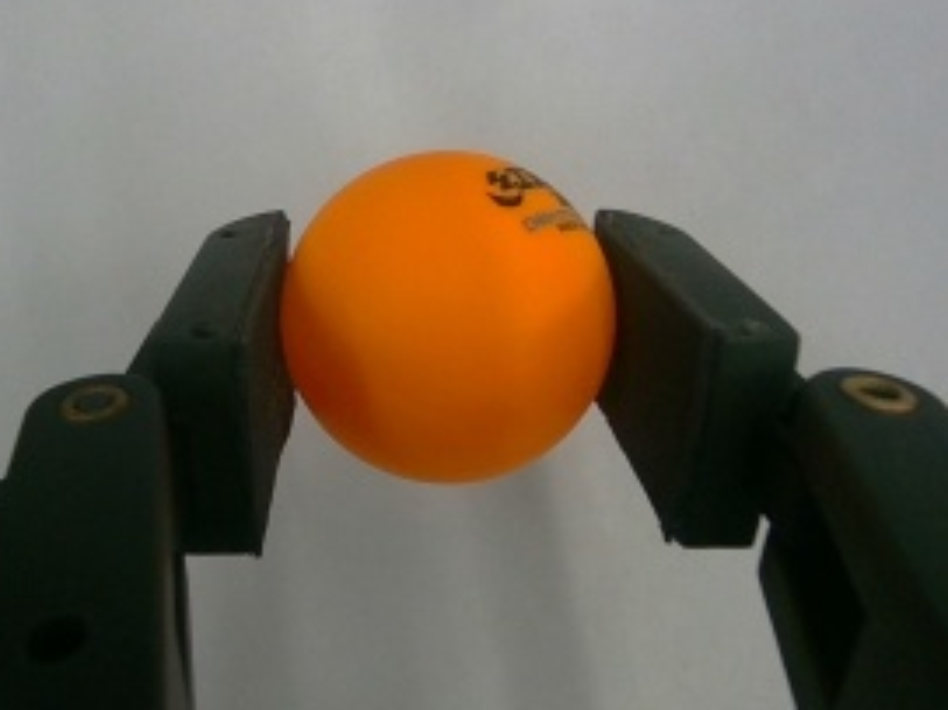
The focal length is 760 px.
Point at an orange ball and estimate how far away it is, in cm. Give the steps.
Position in the image: (446, 302)
Opposite edges: (331, 200), (566, 435)
Size in pixels = √((566 − 331)² + (435 − 200)²) = 332 px
Real size ≈ 4.3 cm
Depth = focal length × real size / size in pixels = 760 × 4.3 / 332 = 9.8 cm
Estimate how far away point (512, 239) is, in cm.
9.2
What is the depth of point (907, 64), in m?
0.15
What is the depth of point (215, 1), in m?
0.16
